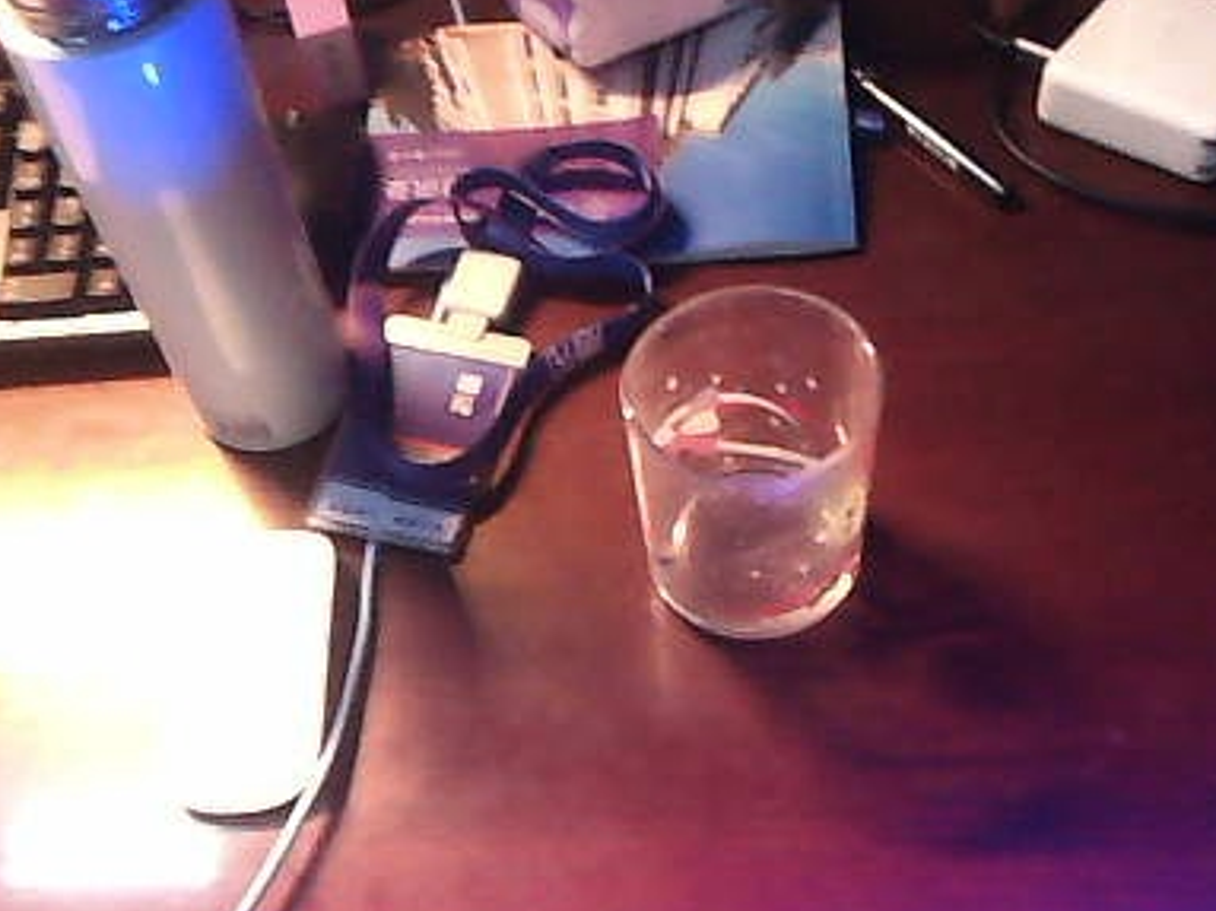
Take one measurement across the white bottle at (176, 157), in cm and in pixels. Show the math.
Physical size ≈ 6.4 cm
Opposite edges: (86, 202), (263, 114)
Apparent size = √((263 - 86)² + (202 - 114)²) = 198 px
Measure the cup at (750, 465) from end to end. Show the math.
Physical size ≈ 11.5 cm
Opposite edges: (750, 287), (750, 636)
Apparent size = 636 - 287 = 349 px
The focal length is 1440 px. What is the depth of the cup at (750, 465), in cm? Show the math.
Depth = focal length · physical size / apparent size = 1440 · 11.5 / 349 = 47.4 cm
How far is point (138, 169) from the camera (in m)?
0.452
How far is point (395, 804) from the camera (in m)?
0.478
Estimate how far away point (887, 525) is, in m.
0.514
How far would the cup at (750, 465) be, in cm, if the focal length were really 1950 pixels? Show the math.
Depth = focal length · physical size / apparent size = 1950 · 11.5 / 349 = 64.3 cm
